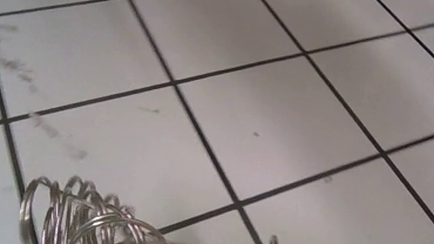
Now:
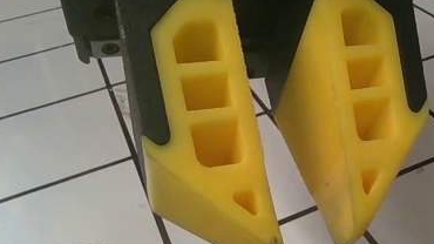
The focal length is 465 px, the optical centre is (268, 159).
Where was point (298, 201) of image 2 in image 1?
[191, 201]
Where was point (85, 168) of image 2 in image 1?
out of view
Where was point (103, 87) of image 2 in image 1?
out of view
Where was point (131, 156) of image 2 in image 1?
out of view
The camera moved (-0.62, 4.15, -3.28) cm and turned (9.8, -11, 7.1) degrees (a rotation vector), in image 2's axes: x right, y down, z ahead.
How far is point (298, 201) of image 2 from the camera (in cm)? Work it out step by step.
In image 1: (191, 201)
Lens distortion: small
Without the rotation = (191, 201) rotated by (-9.8, 11, -7.1) degrees = (291, 286)
Disparity in y = 286 − 201 = 85 px
Pixels from centre = 286 − 159 = 127 px
Depth = (focal length × move down − pixels from centre × move ahead) / disparity = (465 × 4.15 − 127 × (-3.28)) / 85 = (1929.75 − (-416.56)) / 85 = 2346.31 / 85 = 27.6 cm
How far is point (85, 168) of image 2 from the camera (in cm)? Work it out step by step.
In image 1: out of view, so can't triangulate
Depth by eye ≈ 31.1 cm
